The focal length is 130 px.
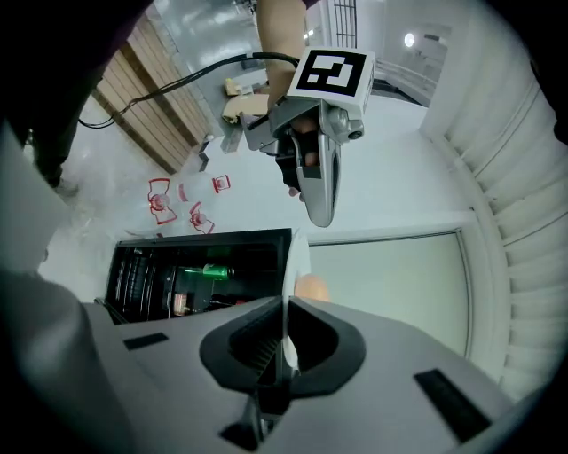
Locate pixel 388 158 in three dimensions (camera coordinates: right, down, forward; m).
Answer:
(0.917, -0.625, 0.959)

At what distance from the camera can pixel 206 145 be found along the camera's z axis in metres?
1.20

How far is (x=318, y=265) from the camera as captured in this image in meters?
0.92

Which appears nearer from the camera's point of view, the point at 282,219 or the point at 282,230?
the point at 282,230

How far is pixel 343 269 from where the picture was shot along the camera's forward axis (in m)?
0.88

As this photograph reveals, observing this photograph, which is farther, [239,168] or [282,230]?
[239,168]

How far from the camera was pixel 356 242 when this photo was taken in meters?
0.92

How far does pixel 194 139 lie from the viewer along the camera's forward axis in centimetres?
94.0

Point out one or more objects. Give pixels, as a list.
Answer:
- egg [311,286]
- green bottle [205,271]
- plate [297,252]

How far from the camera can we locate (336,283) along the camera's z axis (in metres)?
0.85

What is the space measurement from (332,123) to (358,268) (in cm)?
96.3

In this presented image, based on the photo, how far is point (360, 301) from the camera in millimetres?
780

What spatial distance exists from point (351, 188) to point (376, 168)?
0.34m

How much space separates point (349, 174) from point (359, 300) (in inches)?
36.56

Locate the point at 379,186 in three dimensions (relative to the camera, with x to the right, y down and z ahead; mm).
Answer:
(702, -309, 873)

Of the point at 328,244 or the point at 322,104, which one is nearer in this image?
the point at 322,104

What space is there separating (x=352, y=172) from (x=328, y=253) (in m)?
0.66

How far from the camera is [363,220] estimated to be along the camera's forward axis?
2.548ft
